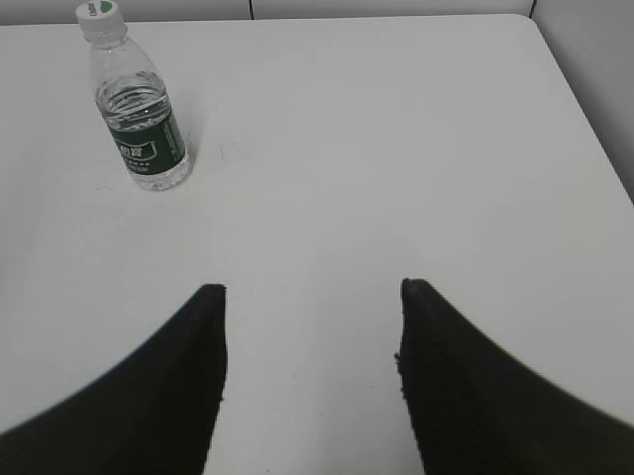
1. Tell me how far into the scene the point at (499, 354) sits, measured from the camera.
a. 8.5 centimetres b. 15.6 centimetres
a
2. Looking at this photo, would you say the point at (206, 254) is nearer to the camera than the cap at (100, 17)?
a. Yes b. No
b
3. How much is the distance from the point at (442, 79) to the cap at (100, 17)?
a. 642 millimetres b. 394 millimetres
b
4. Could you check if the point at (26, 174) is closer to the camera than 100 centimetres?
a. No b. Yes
b
